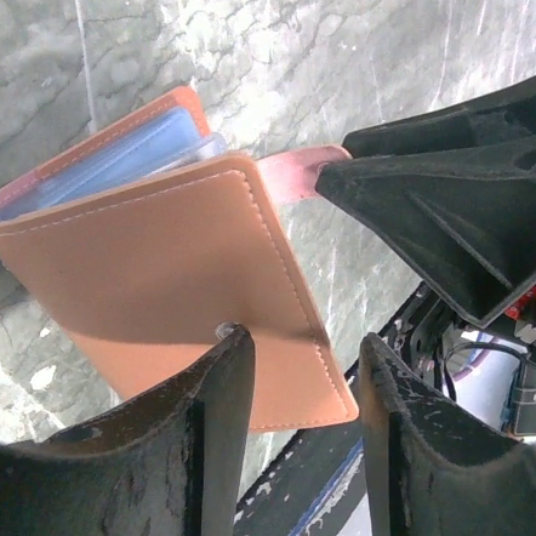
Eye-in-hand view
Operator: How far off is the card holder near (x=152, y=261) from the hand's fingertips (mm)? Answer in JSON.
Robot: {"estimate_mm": 47}
